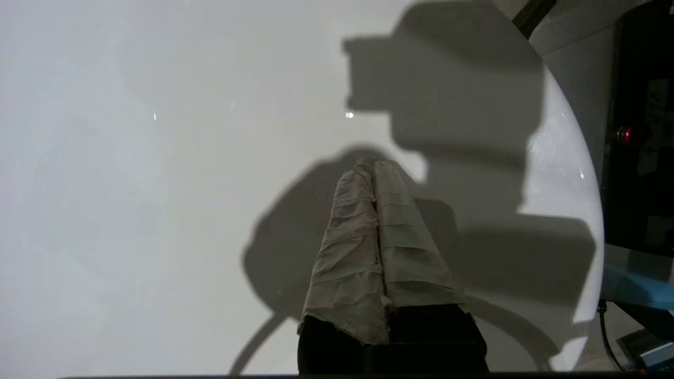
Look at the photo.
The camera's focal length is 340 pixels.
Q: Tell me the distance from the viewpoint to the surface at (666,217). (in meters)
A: 0.398 m
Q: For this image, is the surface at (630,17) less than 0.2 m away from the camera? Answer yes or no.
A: no
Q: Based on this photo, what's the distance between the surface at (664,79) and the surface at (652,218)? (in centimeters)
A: 16.0 cm
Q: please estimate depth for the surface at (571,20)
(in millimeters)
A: 364 mm
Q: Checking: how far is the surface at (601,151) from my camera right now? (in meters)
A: 0.398 m
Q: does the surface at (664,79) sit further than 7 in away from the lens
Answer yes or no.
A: yes
